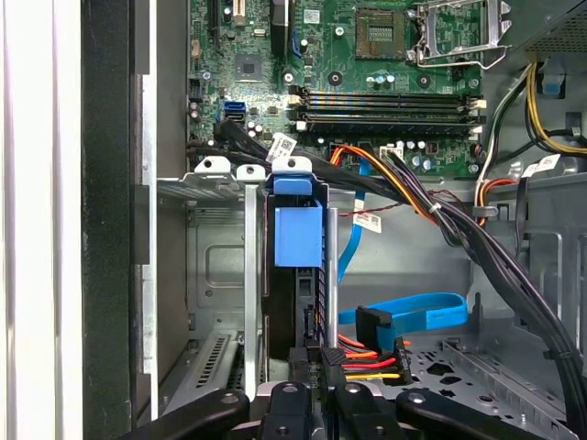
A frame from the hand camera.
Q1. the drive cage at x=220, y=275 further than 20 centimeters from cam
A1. Yes.

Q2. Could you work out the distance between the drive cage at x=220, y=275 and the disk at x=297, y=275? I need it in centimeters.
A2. 16.0 centimeters.

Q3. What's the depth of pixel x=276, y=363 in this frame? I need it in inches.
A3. 6.5 inches.

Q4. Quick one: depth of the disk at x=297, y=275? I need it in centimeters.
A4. 16.5 centimeters.

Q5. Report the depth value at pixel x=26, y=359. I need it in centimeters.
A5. 31.0 centimeters.

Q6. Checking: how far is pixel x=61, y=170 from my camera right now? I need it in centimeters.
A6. 31.0 centimeters.

